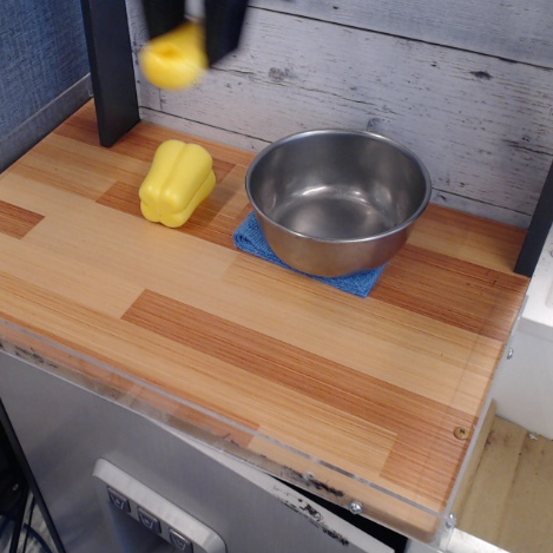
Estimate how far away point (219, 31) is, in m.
0.329
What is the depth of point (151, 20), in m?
0.345
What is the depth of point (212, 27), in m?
0.330
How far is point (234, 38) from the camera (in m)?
0.351
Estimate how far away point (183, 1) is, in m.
0.357
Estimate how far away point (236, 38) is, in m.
0.352
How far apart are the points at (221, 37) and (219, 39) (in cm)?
0.1
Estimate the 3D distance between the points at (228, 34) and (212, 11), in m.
0.013
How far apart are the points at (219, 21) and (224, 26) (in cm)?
0.3
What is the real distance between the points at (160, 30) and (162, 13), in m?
0.008
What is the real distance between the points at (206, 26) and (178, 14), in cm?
3.4
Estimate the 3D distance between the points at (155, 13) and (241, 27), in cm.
4.2
